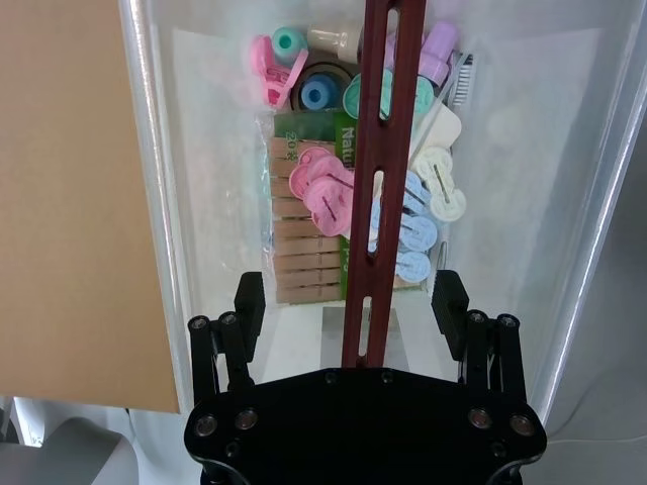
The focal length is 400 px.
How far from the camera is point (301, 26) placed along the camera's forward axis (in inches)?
10.88

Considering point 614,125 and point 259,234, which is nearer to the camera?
point 614,125

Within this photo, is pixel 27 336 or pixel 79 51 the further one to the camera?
pixel 27 336

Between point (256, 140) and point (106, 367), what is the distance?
342mm

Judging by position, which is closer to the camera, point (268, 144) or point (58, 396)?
point (268, 144)

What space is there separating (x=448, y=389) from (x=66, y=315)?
45.5 centimetres

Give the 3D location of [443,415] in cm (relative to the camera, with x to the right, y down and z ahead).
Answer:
(3.4, 4.8, 11.0)

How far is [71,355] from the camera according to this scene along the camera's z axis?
0.46 m

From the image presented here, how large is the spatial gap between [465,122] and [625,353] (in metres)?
1.02

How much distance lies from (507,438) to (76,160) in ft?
1.33

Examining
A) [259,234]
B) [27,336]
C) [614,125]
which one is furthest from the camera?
[27,336]

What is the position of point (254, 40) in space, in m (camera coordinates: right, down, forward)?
(-0.046, -0.139, 0.271)

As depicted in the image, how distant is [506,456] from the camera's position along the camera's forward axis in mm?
100

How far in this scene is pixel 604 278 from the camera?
0.90 m

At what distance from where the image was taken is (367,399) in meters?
0.11

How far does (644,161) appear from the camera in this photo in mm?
776

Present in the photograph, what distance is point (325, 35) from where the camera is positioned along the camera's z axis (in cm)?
27.0

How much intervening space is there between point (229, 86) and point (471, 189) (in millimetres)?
199

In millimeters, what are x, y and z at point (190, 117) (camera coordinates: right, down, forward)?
(-94, -91, 285)

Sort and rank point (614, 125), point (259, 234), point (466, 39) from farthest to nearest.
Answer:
point (259, 234) → point (466, 39) → point (614, 125)

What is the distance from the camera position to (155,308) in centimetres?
42.9

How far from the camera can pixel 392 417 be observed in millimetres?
109

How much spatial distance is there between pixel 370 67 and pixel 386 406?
0.11 metres
